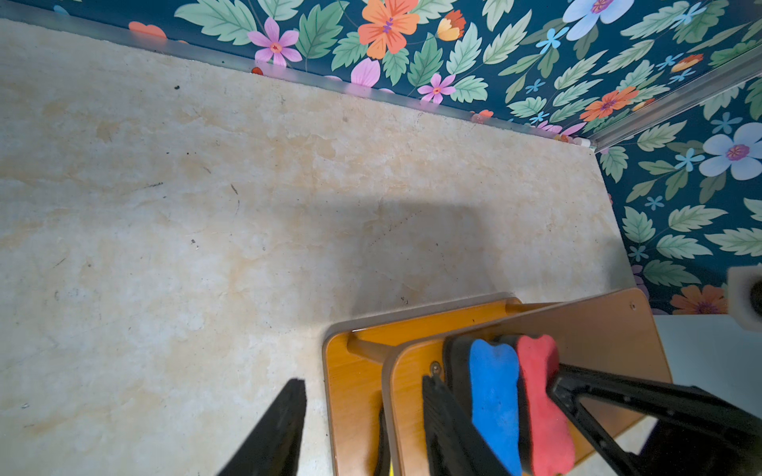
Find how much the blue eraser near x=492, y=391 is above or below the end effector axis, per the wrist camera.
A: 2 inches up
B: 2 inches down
B
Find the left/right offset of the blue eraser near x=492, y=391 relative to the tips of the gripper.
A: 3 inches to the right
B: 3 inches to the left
A
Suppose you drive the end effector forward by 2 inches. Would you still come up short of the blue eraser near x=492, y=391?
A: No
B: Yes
A
